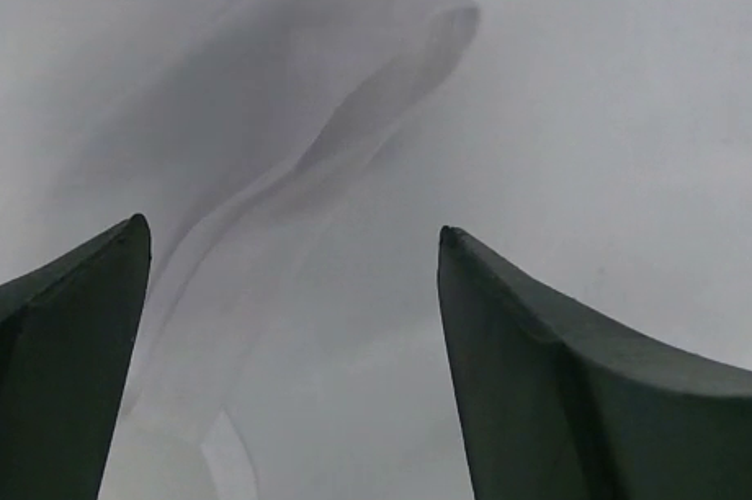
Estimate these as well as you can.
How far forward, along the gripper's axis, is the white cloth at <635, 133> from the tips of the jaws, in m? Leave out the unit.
0.082
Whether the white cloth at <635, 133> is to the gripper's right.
yes
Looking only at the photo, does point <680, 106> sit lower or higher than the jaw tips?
higher
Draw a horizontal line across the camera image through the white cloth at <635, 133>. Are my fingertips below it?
yes
